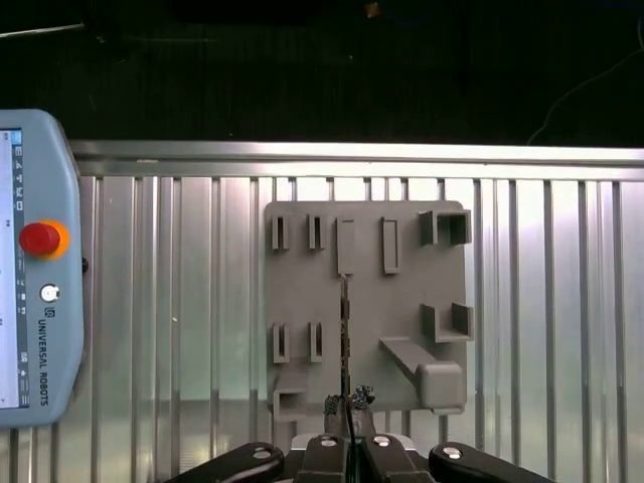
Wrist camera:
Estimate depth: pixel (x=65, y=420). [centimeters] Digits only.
40.0
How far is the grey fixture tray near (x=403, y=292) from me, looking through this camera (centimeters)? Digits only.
41.4
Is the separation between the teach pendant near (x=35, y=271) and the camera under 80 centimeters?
yes
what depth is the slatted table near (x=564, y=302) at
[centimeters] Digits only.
43.1
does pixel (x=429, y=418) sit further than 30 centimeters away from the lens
yes
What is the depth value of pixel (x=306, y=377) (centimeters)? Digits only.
40.2
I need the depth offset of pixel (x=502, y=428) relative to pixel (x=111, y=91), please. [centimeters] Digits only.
-76.3
